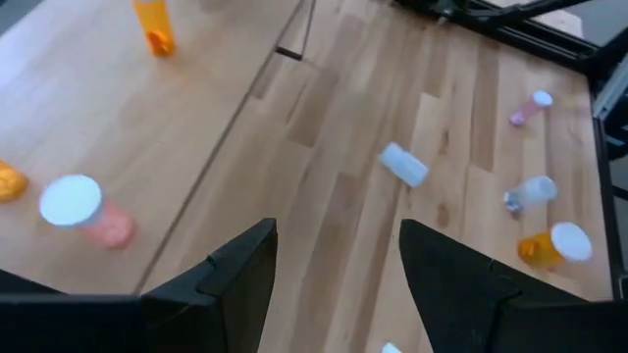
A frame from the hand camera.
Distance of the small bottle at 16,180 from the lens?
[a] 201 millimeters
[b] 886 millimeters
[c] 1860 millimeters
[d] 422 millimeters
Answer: [a] 201 millimeters
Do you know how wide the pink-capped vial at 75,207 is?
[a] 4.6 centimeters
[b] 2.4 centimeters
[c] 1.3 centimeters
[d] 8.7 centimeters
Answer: [b] 2.4 centimeters
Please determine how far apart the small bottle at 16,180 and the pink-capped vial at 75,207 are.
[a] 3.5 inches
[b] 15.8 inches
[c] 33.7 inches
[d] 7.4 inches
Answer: [a] 3.5 inches
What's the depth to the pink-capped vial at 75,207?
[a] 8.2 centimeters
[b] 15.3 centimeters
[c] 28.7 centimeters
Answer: [b] 15.3 centimeters
